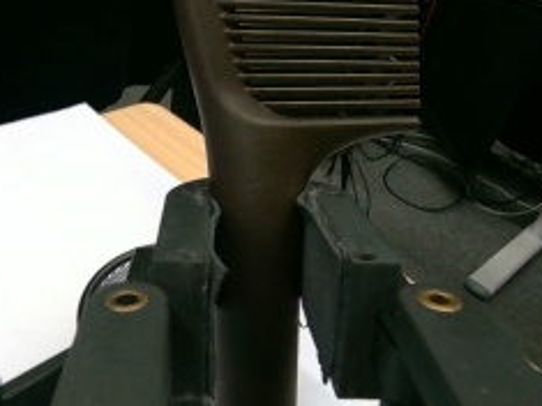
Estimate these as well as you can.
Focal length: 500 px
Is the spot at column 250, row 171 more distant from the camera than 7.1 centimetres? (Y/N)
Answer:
Y
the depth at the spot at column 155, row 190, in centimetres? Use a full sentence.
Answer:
From where the picture was taken, the spot at column 155, row 190 is about 46.2 centimetres away.
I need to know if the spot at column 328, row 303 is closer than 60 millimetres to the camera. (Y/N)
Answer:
N
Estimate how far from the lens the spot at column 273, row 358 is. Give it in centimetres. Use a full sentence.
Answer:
The estimated depth of the spot at column 273, row 358 from the camera is 10.6 centimetres.
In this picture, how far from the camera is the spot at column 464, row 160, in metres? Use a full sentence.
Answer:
The spot at column 464, row 160 appears at a camera distance of 1.696 metres.
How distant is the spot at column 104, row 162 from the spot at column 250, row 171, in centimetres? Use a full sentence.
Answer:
From the spot at column 250, row 171 to the spot at column 104, row 162 it is 42.0 centimetres.
